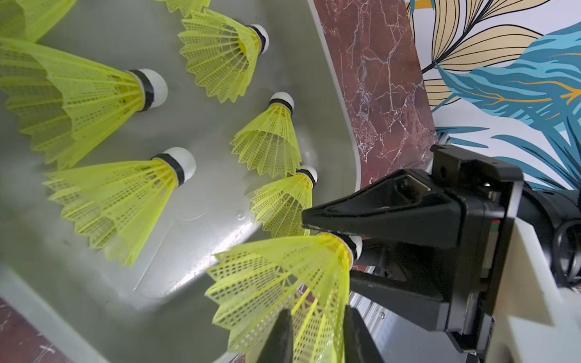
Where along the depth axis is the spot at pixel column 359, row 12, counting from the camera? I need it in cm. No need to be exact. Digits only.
39
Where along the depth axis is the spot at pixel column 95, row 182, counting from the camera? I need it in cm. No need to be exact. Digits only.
16
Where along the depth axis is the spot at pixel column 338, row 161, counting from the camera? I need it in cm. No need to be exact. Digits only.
30
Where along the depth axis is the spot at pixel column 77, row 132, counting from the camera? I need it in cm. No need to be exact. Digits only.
15
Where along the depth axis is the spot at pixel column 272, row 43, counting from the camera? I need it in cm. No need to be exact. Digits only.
28
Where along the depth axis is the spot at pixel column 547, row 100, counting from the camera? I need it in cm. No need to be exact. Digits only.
45
